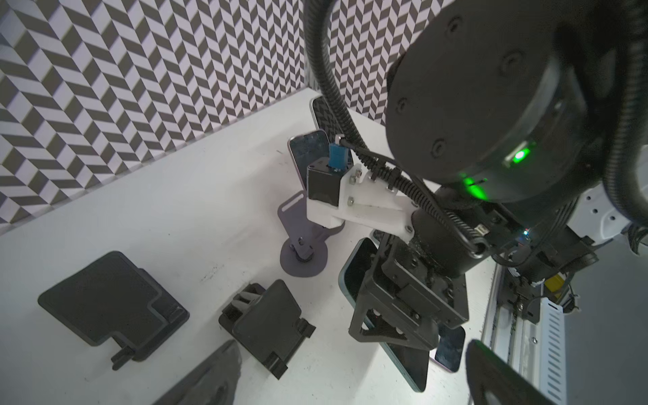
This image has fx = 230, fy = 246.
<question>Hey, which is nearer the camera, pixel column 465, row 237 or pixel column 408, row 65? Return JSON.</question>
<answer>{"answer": "pixel column 408, row 65"}</answer>
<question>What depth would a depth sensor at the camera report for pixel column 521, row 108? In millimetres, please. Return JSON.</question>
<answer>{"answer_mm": 62}</answer>
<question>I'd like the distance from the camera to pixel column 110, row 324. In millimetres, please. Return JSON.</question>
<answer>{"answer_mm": 242}</answer>
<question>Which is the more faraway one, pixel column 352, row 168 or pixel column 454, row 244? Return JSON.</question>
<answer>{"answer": "pixel column 352, row 168"}</answer>
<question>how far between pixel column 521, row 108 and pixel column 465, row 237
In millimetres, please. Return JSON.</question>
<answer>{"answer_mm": 86}</answer>
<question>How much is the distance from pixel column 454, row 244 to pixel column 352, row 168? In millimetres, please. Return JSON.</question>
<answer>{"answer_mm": 84}</answer>
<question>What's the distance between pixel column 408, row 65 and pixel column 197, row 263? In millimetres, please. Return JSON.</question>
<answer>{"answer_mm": 410}</answer>
